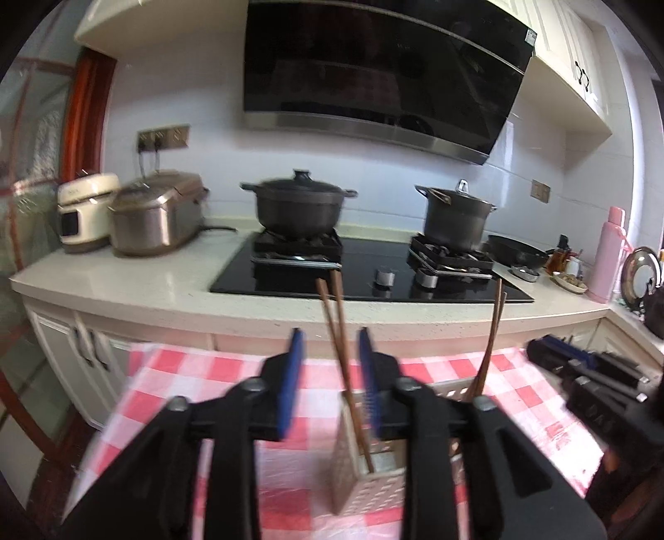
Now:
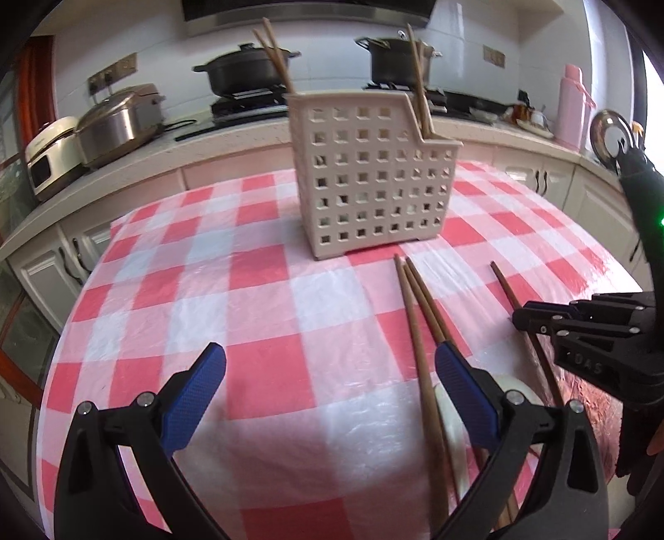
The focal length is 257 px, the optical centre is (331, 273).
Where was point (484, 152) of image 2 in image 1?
[517, 336]
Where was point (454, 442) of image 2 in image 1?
out of view
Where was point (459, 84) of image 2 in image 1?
[503, 226]
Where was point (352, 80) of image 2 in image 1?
[401, 218]
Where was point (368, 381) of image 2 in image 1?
out of view
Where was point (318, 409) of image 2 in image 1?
out of view
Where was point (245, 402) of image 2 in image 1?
out of view
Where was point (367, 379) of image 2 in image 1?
out of view
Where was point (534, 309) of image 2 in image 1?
out of view
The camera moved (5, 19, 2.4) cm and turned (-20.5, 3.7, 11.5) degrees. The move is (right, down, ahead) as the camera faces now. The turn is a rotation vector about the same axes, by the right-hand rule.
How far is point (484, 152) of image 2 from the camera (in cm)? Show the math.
Match in image 1: (517, 336)
Lens distortion: too large to triangulate
Depth by eye ≈ 51.4 cm
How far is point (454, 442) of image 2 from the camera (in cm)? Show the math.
Match in image 1: out of view, so can't triangulate
Depth by eye ≈ 11.1 cm
